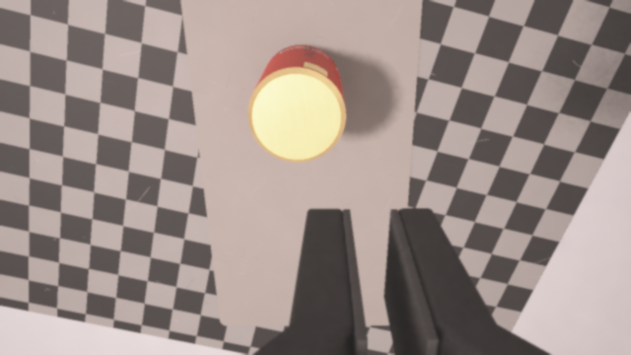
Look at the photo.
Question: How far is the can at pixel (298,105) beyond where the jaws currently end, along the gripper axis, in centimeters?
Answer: About 26.8 centimeters

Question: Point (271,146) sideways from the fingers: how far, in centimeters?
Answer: 4.3 centimeters left

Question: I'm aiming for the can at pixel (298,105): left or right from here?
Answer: Left

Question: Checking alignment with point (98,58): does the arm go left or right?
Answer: Left

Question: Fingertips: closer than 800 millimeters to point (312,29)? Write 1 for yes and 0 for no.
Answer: 1

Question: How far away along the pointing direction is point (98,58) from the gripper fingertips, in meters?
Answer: About 0.383 meters

